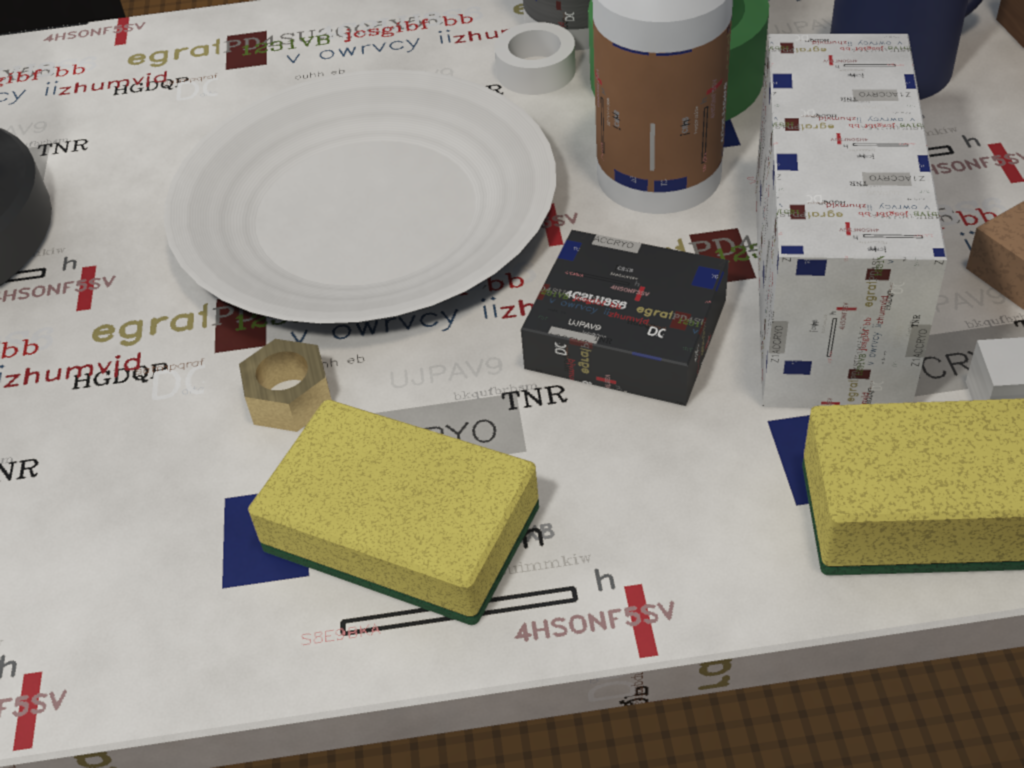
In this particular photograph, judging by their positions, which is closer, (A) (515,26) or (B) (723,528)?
(B) (723,528)

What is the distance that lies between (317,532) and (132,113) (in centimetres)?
37.8

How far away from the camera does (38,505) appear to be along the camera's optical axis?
1.960ft

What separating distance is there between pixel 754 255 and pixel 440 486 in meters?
0.229

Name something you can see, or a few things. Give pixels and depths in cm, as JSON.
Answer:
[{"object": "box", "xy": [844, 222], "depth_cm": 54.7}, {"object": "plate", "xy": [360, 196], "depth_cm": 72.4}]

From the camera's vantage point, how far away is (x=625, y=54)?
636mm

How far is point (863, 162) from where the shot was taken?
22.52 inches

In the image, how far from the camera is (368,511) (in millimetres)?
543

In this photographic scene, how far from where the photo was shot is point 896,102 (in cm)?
59.9

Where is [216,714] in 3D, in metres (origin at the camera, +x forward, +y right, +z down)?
(0.519, -0.118, 0.132)

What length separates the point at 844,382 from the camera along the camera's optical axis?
58.8cm

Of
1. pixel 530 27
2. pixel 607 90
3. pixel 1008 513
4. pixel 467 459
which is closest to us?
pixel 1008 513

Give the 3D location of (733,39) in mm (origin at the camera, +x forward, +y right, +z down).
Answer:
(725, 123, -191)

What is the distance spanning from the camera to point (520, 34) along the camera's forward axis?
79.6 cm

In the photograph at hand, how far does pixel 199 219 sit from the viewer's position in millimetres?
702

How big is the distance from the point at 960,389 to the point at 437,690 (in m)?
0.280

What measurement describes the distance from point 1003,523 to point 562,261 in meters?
0.241

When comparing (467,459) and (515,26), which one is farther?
(515,26)
